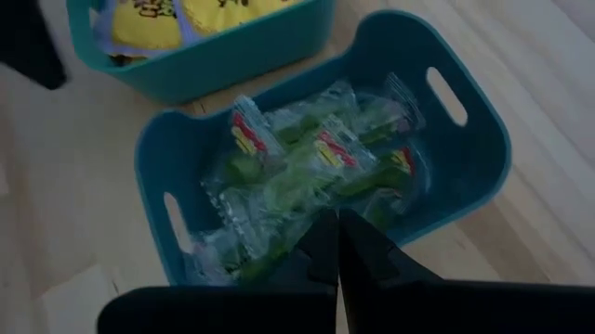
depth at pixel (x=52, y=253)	196 mm
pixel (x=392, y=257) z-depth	68 mm
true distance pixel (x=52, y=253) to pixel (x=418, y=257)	231 mm
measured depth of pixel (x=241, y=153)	164 mm
